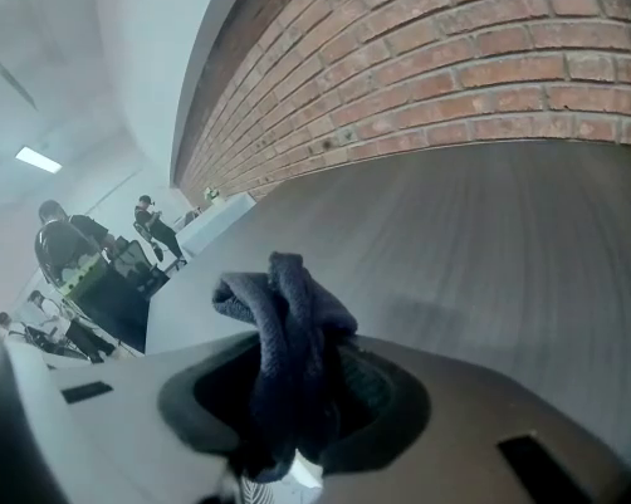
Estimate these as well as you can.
<question>Give the depth of pixel <458, 252> relative to the camera. Report lengths in centimeters. Reply in plain English.</question>
<answer>I'd say 19.9 cm.</answer>
<question>How far off is pixel <175, 277> from whoever took this picture, in centimeters? Reply in plain English.</question>
<answer>I'd say 60.2 cm.</answer>
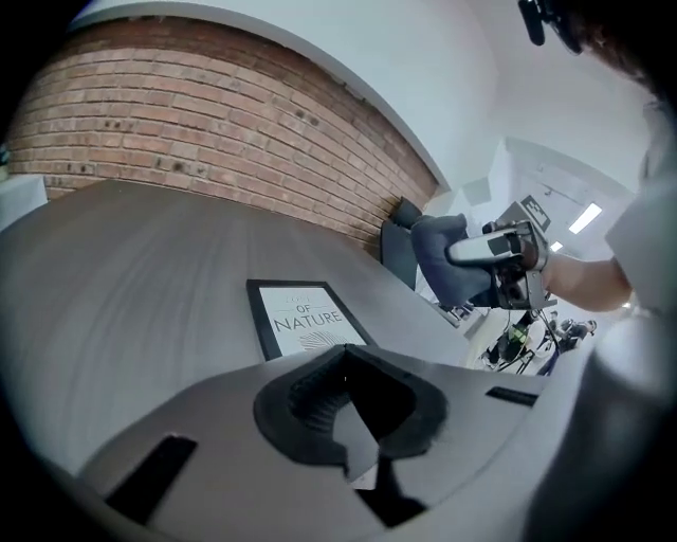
<question>Give the depth of pixel <337, 308> relative to the camera. Report lengths in centimeters. Reply in plain English.</question>
<answer>I'd say 27.1 cm.</answer>
<question>How far off is pixel <464, 309> from whoever took this picture, in centimeters? Reply in plain English.</question>
<answer>I'd say 99.6 cm.</answer>
